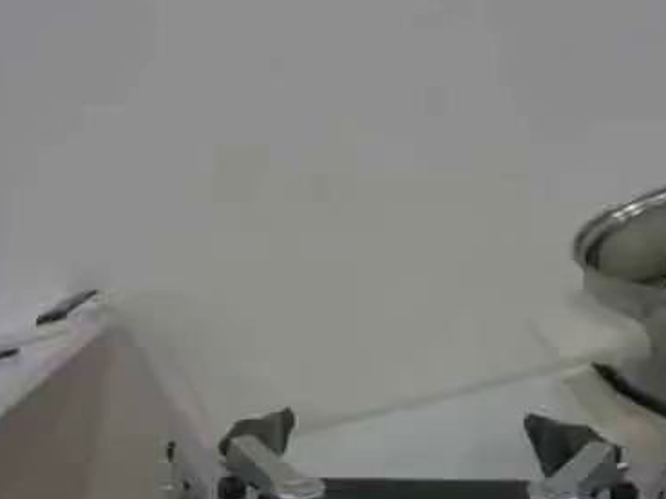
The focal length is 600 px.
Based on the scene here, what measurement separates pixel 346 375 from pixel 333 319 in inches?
2.87

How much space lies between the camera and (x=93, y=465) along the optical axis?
0.759 metres

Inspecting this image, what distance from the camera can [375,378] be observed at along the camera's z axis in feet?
2.326

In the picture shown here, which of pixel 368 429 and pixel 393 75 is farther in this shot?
pixel 368 429

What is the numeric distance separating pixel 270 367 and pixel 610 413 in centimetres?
44.8

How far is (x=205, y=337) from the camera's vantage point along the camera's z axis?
71.5 centimetres

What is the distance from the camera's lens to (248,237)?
2.235ft

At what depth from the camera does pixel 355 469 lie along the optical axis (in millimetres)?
620

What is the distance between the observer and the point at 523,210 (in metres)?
0.642

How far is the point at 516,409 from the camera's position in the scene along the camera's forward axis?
0.624m

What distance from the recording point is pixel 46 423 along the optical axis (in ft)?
2.450

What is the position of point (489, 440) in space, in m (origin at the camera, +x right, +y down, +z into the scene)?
(0.159, 0.194, 0.586)

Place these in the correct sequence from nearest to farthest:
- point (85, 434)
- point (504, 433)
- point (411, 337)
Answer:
point (504, 433) → point (411, 337) → point (85, 434)

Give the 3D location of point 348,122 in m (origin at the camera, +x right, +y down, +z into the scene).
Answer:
(0.018, -0.134, 0.640)

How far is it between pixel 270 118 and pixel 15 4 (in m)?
0.281

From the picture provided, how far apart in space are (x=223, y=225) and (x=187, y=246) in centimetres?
5.0

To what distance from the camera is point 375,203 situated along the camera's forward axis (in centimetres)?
65.8

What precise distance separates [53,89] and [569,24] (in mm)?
540

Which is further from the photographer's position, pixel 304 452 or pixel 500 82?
pixel 304 452

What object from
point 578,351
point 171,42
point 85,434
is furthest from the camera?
point 85,434

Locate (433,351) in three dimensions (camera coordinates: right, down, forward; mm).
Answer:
(119, 121, 694)

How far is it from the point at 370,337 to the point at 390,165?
201 millimetres
